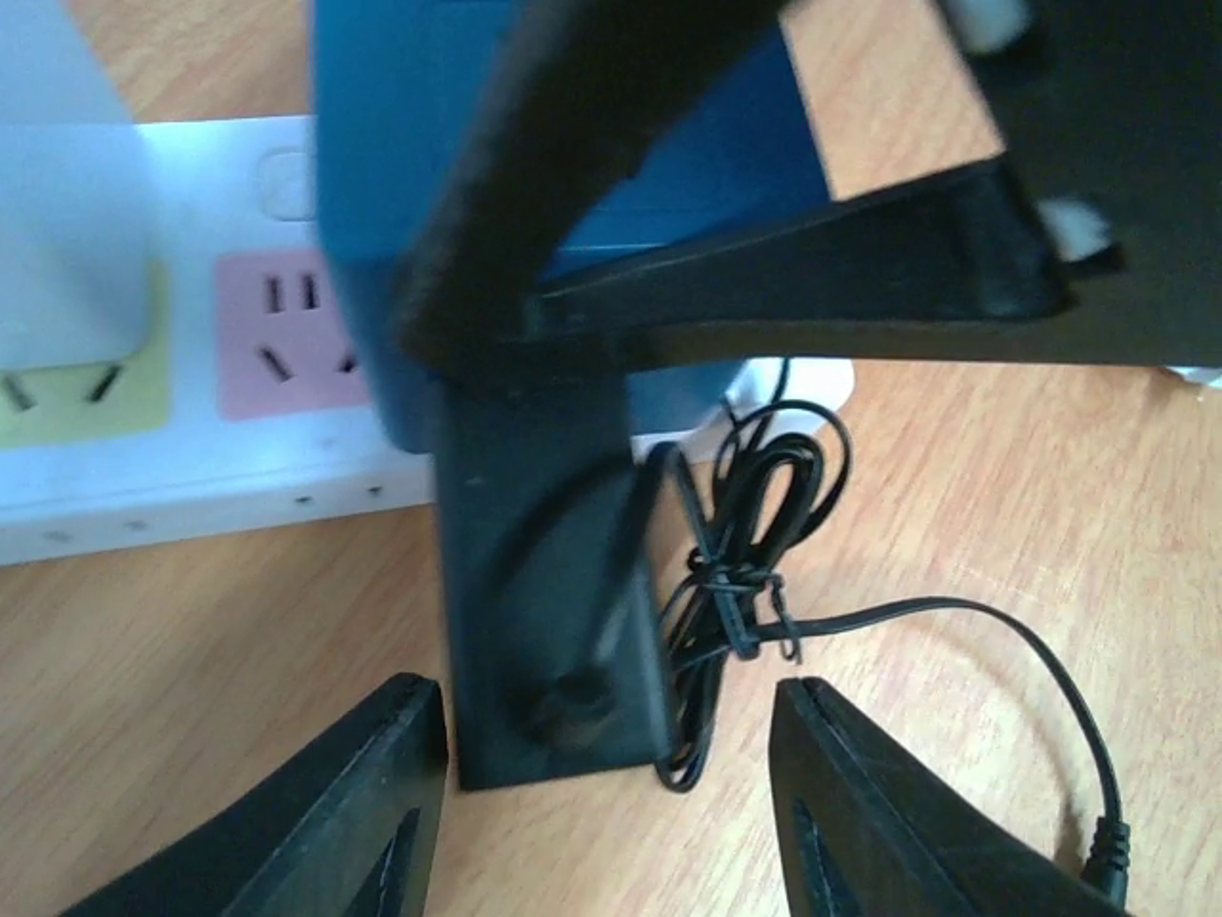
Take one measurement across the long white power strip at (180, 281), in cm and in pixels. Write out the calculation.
True size ≈ 7.8 cm
Edge pixels: (158, 125), (217, 531)
Size in the image = √((217 − 158)² + (531 − 125)²) = 410 px
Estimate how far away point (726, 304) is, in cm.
7.2
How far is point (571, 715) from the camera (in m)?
0.081
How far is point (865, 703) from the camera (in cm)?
15.9
